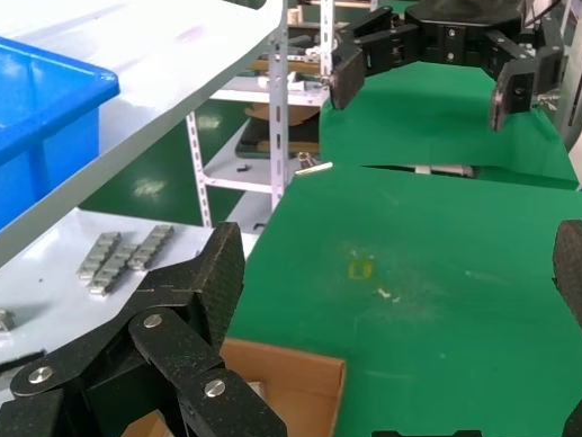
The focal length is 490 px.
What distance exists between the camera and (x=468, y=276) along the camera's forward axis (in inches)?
26.00

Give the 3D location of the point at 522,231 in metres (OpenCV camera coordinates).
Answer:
(0.368, 0.021, 0.735)

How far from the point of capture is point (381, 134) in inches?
53.71

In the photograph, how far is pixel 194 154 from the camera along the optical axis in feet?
5.813

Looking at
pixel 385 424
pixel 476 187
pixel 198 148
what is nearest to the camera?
pixel 385 424

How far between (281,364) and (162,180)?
2.024 m

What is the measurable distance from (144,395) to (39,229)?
0.902 feet

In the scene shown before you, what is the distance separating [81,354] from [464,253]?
66.5cm

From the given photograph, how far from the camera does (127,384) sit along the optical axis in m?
0.106

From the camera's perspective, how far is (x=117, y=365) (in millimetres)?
108

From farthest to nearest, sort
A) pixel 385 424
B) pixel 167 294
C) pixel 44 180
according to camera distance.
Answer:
pixel 385 424 > pixel 44 180 > pixel 167 294

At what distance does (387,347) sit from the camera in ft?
1.871

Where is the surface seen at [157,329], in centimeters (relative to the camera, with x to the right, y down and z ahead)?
(-2.7, 2.3, 10.9)

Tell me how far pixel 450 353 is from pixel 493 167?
3.044ft

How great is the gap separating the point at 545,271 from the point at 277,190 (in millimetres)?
470

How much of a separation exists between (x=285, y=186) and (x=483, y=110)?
0.685m

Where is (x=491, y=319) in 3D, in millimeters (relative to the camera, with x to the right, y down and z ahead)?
(254, 129, 595)

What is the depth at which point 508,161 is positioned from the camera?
1.319m

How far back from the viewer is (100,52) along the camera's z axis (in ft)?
1.870

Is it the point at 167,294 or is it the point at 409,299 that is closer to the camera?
the point at 167,294

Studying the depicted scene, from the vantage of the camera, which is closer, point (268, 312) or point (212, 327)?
point (212, 327)

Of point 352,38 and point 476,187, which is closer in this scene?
point 352,38

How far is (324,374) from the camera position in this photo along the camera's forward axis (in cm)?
50.6
